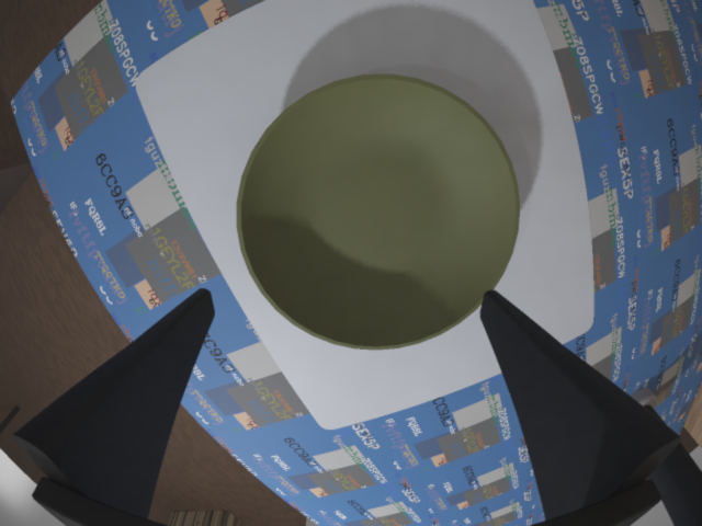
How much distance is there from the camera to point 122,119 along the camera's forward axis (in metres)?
0.189

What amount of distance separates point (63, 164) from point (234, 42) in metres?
0.175

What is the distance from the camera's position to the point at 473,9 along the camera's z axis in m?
0.169

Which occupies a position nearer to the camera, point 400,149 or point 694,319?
point 400,149

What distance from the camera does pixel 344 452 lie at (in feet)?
1.040

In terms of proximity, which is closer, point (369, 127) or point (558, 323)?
point (369, 127)

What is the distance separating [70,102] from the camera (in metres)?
0.178

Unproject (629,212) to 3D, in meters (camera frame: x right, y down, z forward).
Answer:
(0.249, -0.046, 0.225)

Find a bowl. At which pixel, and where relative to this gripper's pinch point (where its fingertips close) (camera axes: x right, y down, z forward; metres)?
(377, 212), offset (0.019, -0.047, 0.109)

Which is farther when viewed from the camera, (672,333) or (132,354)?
(672,333)

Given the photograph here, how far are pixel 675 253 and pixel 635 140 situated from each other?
0.488ft

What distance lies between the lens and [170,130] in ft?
0.641

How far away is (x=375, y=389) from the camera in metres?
0.281

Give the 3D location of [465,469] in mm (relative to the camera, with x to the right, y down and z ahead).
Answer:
(142, 256, 343)

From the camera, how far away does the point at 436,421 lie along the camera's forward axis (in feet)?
0.992

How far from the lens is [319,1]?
0.168 metres

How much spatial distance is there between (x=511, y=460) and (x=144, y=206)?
0.486m

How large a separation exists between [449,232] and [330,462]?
27.8cm
